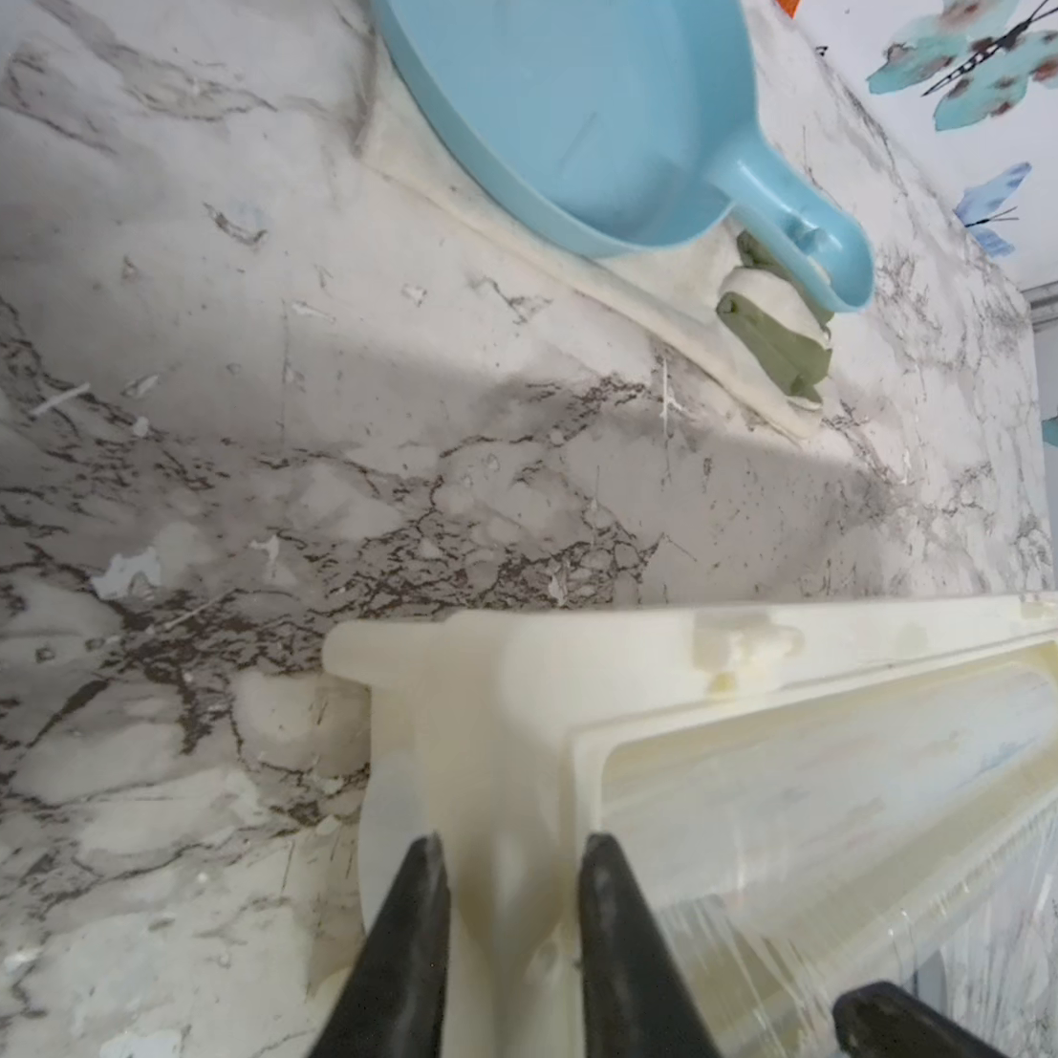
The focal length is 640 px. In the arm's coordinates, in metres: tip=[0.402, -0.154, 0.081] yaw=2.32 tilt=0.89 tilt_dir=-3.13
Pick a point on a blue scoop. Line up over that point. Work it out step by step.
Blue scoop: pixel (563, 27)
Where the gripper would land: (499, 863)
Offset right in the picture ≈ 0.069 m
Offset up in the picture ≈ 0.205 m
Picture right, in the arm's axes = (cos(yaw), sin(yaw)) = (cos(2.32), sin(2.32)) = (-0.681, 0.732)
Picture up, in the arm's axes = (-sin(yaw), cos(yaw)) = (-0.732, -0.681)
Move = offset right · picture right + offset up · picture up = 0.069 · (-0.681, 0.732) + 0.205 · (-0.732, -0.681) = (-0.197, -0.089) m
Target = tip + move = (0.402, -0.154) + (-0.197, -0.089) = (0.205, -0.243) m
Length of the move = √((-0.197)² + (-0.089)²) = 0.216 m
Lined up before moving (within 0.02 m)? 0.216 ≥ 0.02, so no
